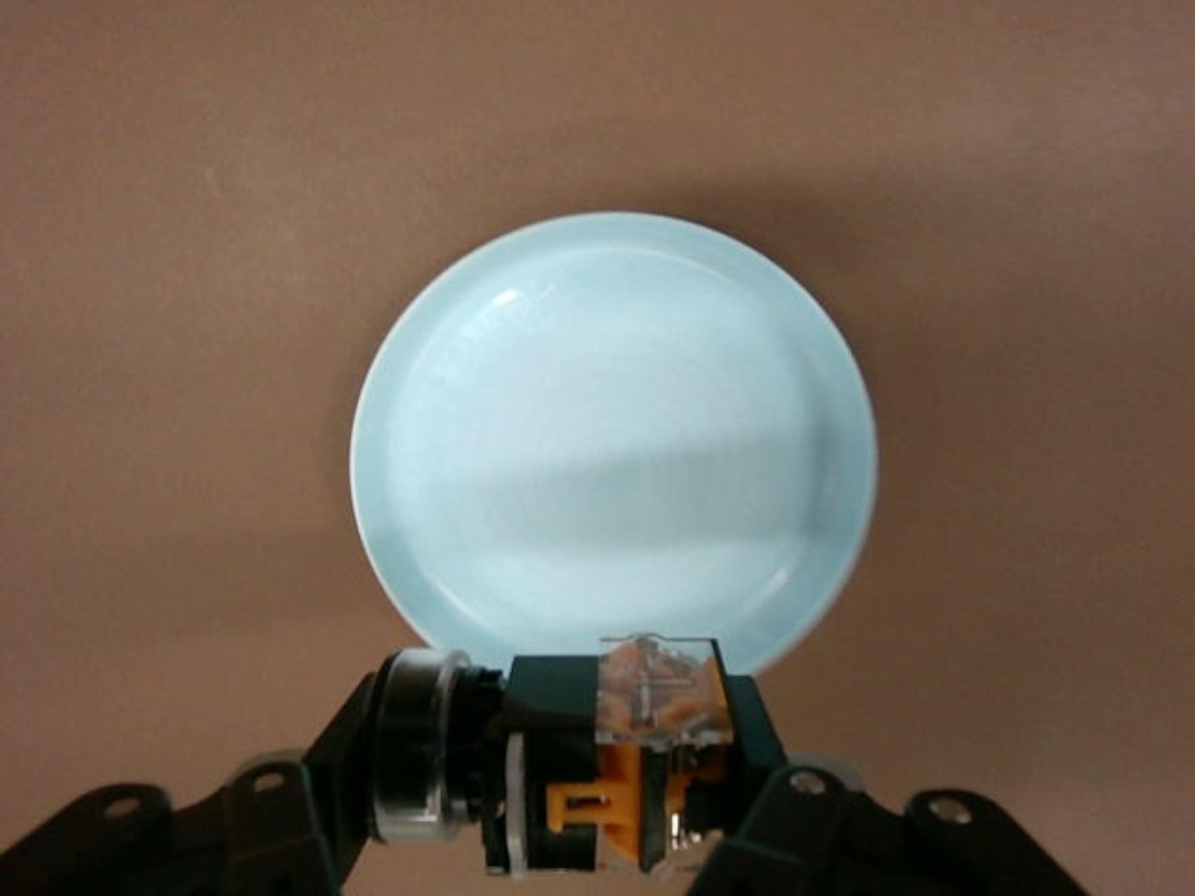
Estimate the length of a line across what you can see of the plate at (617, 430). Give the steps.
Real span ≈ 18.1 cm
Opposite edges: (353, 434), (874, 446)
Span in the image = √((874 - 353)² + (446 - 434)²) = 521 px
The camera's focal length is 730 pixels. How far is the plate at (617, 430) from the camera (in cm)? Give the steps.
Depth = focal length · real span / span in the image = 730 · 18.1 / 521 = 25.4 cm
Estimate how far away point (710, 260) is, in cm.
24.0
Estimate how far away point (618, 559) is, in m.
0.28
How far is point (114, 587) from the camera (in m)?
0.28
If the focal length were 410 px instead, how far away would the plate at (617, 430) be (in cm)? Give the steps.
Depth = focal length · real span / span in the image = 410 · 18.1 / 521 = 14.2 cm
